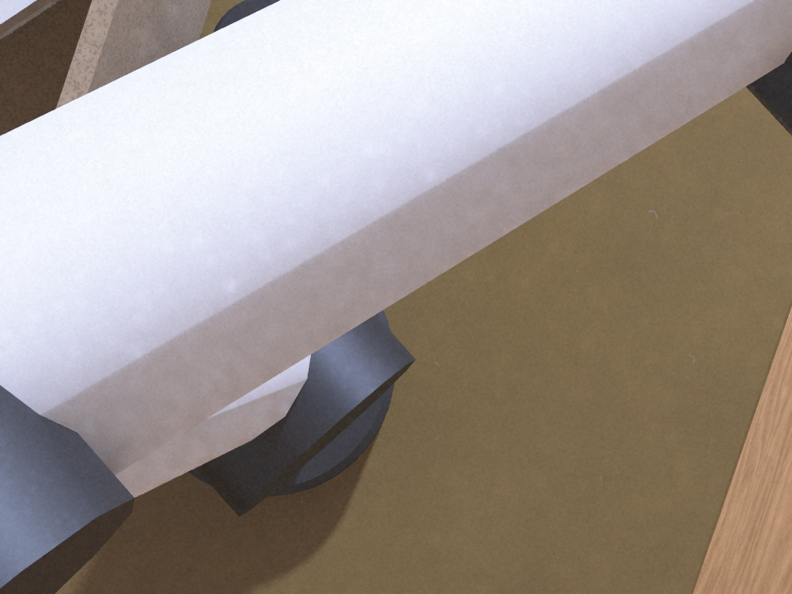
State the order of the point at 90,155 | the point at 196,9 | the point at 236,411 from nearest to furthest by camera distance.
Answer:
the point at 90,155 → the point at 236,411 → the point at 196,9

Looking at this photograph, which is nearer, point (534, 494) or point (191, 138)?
point (191, 138)

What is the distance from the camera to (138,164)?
1.282 feet

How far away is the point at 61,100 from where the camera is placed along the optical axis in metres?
0.771

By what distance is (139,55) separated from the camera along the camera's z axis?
85.5cm

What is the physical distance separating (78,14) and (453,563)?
0.380 m

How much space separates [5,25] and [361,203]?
0.564 meters

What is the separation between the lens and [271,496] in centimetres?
94.0

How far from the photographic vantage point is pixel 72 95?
0.772m

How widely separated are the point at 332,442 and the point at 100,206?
0.566 meters

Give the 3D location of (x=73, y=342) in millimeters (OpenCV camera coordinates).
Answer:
(-70, 10, 374)

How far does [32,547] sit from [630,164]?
697 mm

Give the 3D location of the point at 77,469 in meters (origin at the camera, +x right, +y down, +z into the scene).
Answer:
(-0.067, 0.036, 0.365)

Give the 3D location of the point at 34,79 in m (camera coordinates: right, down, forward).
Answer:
(-0.208, -0.125, 0.993)

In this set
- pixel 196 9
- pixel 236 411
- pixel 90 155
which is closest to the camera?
pixel 90 155

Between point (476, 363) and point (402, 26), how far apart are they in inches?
22.14

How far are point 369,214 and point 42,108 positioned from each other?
2.020 ft

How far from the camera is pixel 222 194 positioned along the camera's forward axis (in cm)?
39.5

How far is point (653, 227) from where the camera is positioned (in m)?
0.989

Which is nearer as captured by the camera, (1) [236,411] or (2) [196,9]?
(1) [236,411]

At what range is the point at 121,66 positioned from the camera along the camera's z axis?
82.4 cm

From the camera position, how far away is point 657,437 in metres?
0.976

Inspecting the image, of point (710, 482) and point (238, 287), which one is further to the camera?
point (710, 482)
